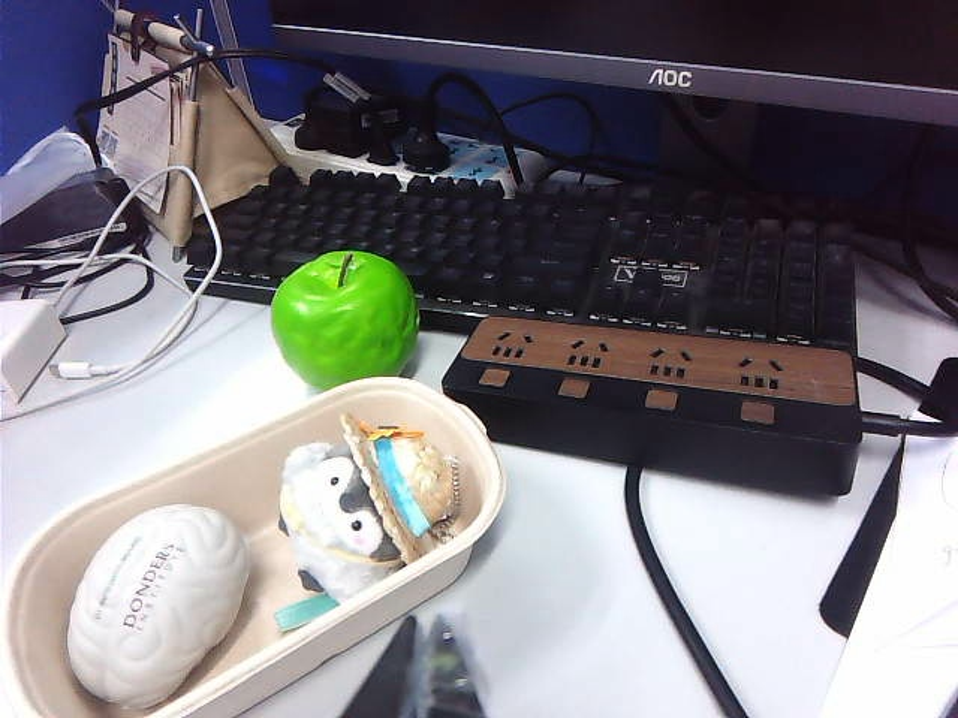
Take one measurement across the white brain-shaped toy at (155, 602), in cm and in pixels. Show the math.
Physical span ≈ 5.6 cm
Edges: (98, 551), (210, 650)
Span in pixels = sqrt((210 - 98)^2 + (650 - 551)^2) = 149 px
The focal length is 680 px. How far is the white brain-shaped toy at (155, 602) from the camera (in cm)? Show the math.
Distance = focal length * physical span / span in pixels = 680 * 5.6 / 149 = 25.6 cm
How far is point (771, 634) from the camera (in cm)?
26.7
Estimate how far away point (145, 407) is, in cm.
39.8
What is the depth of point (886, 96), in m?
0.329
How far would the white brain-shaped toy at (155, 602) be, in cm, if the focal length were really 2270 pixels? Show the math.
Distance = focal length * physical span / span in pixels = 2270 * 5.6 / 149 = 85.3 cm
